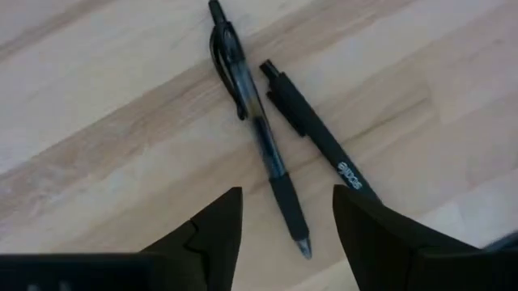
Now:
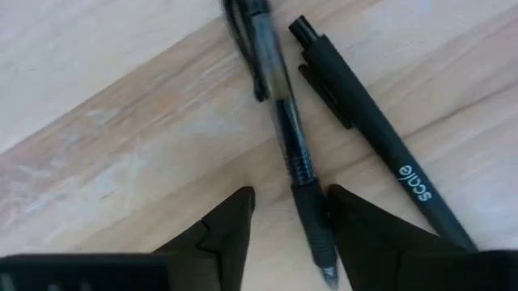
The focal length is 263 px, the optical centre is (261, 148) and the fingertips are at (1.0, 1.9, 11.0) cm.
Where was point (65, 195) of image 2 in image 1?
[84, 189]
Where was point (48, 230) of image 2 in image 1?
[67, 218]
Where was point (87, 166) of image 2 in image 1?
[103, 166]
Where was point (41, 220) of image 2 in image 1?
[60, 207]
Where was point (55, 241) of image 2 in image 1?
[71, 228]
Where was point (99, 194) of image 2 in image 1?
[113, 188]
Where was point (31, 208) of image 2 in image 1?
[55, 200]
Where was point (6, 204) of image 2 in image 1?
[33, 197]
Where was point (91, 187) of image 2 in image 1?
[106, 183]
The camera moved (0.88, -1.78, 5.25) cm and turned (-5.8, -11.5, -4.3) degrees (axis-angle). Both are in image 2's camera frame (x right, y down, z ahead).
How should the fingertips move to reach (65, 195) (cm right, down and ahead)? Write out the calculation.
Match in image 1: (84, 189)
Lens distortion: small
Without the rotation = (84, 189) rotated by (5.8, 11.5, 4.3) degrees = (152, 149)
Shift in x = 152 − 65 = 87 px
Pixels from centre = 152 − 261 = -109 px
Depth = (focal length × move right − pixels from centre × move ahead) ÷ shift = (263 × 0.88 − (-109) × 5.25) ÷ 87 = (231.44 − (-572.25)) ÷ 87 = 803.69 ÷ 87 = 9.2 cm
Right of the camera = (x − centre x) × depth ÷ focal length = (65 − 261) × 9.2 ÷ 263 = -6.9 cm
Down from the camera = (y − centre y) × depth ÷ focal length = (195 − 148) × 9.2 ÷ 263 = 1.6 cm
Offset = (right, down, depth) − fingertips = (-6.9, 1.6, 9.2) − (1.0, 1.9, 11.0) = (-7.9, -0.3, -1.8) cm
Would the fingertips close on that exact spot? no
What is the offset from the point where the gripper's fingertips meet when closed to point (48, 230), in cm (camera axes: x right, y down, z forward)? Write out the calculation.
Match in image 1: (67, 218)
Lens distortion: small
Without the rotation = (67, 218) rotated by (5.8, 11.5, 4.3) degrees = (138, 173)
Shift in x = 138 − 48 = 90 px
Pixels from centre = 138 − 261 = -123 px
Depth = (focal length × move right − pixels from centre × move ahead) ÷ shift = (263 × 0.88 − (-123) × 5.25) ÷ 90 = (231.44 − (-645.75)) ÷ 90 = 877.19 ÷ 90 = 9.7 cm
Right of the camera = (x − centre x) × depth ÷ focal length = (48 − 261) × 9.7 ÷ 263 = -7.9 cm
Down from the camera = (y − centre y) × depth ÷ focal length = (230 − 148) × 9.7 ÷ 263 = 3.0 cm
Offset = (right, down, depth) − fingertips = (-7.9, 3.0, 9.7) − (1.0, 1.9, 11.0) = (-8.9, 1.1, -1.3) cm
Would the fingertips close on that exact spot? no
